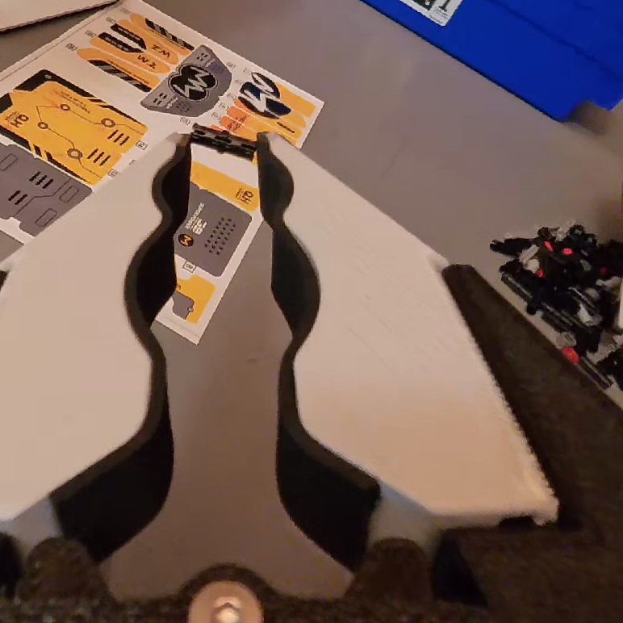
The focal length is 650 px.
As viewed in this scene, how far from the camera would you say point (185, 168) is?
0.126m

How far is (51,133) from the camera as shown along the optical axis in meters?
0.245

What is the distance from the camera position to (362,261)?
0.098 meters

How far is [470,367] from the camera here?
0.278 ft

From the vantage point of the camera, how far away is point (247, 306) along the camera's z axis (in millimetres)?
241

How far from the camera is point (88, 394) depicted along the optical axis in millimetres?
75

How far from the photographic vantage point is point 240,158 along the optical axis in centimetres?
29.2

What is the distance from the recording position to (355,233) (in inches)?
4.06
